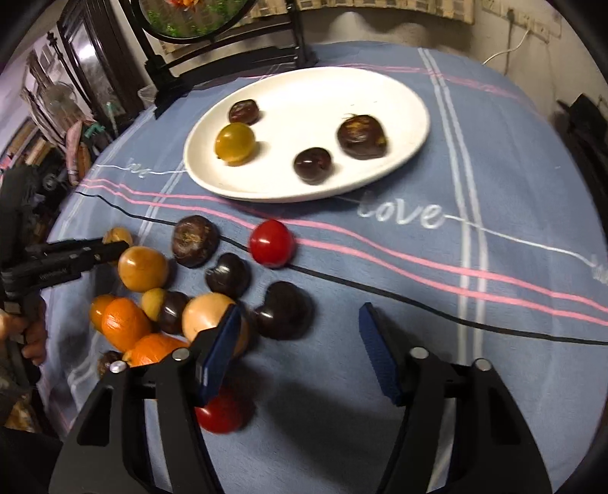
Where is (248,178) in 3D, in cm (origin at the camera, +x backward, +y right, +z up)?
(-20.5, -4.9, 6.4)

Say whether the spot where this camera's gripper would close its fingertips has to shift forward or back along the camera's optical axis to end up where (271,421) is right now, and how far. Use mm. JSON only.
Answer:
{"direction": "back", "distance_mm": 18}

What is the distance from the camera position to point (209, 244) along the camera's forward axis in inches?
6.81

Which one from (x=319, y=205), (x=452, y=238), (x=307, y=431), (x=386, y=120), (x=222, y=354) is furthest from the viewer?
(x=386, y=120)

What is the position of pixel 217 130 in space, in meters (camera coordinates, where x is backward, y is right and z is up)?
(-0.250, -0.104, 0.146)

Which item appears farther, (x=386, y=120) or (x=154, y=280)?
(x=386, y=120)

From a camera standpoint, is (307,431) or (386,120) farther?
(386,120)

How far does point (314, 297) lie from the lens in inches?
5.73

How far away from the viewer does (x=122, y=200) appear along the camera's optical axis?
0.254 metres

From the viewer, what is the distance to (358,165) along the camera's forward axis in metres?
0.186

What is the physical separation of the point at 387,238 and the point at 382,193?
0.134 ft

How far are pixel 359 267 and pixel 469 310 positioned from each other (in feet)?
0.259

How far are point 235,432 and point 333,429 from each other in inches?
2.44

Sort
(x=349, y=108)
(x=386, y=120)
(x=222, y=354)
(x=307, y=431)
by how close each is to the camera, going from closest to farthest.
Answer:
(x=222, y=354)
(x=307, y=431)
(x=386, y=120)
(x=349, y=108)

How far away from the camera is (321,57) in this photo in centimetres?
35.4

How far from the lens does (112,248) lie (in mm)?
169

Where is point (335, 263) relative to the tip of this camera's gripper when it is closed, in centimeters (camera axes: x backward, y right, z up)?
(-2.0, 2.1, 2.6)

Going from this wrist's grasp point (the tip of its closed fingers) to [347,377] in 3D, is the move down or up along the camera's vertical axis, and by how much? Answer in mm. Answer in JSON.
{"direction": "down", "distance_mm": 37}

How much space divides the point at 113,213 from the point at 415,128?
1.241ft

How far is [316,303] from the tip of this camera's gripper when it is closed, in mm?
17

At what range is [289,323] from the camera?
124 millimetres

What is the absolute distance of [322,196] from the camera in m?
0.158

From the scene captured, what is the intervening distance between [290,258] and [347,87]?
0.244m

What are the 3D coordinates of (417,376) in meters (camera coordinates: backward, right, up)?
(-0.063, 0.039, -0.043)

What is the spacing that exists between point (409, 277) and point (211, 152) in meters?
0.227

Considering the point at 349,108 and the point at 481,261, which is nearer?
the point at 481,261

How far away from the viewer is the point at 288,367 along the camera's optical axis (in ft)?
0.419
